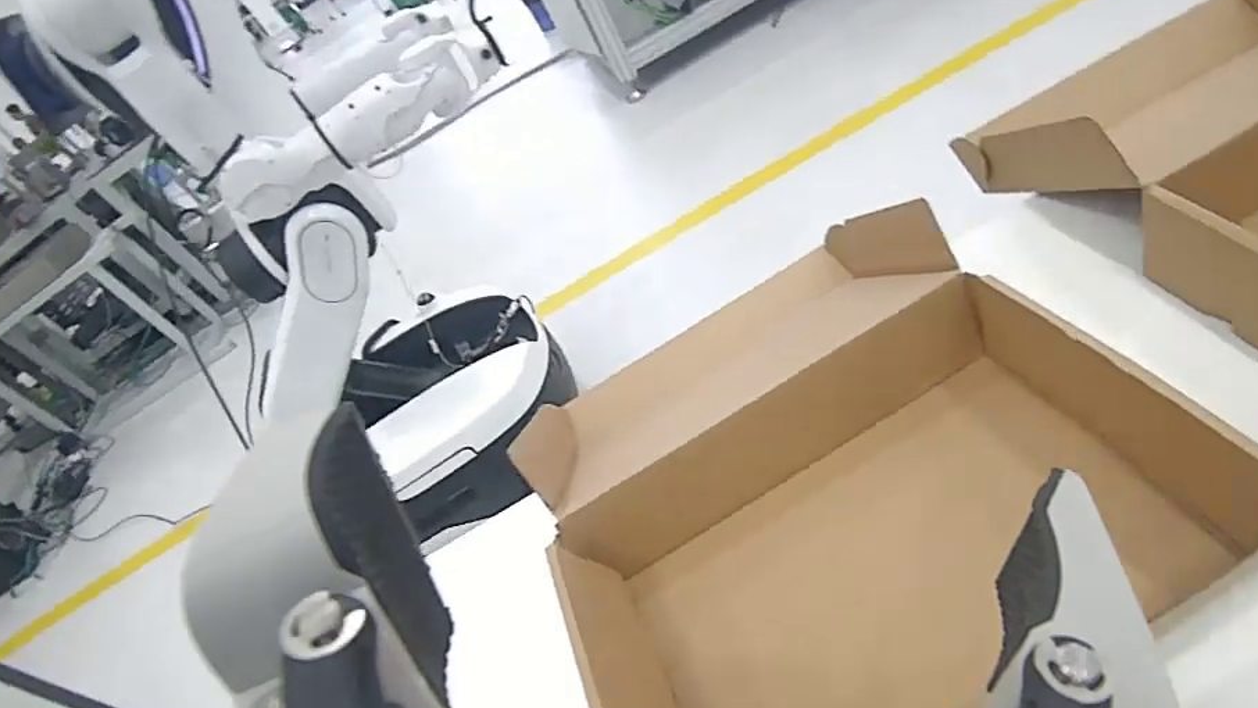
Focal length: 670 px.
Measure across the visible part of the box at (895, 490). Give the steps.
True size ≈ 32.2 cm
Endpoints: (586, 684), (1113, 354)
Size in pixels = √((1113 - 586)² + (684 - 354)²) = 622 px
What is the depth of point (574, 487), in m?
0.47
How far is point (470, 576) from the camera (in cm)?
52.1
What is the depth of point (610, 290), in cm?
204.7
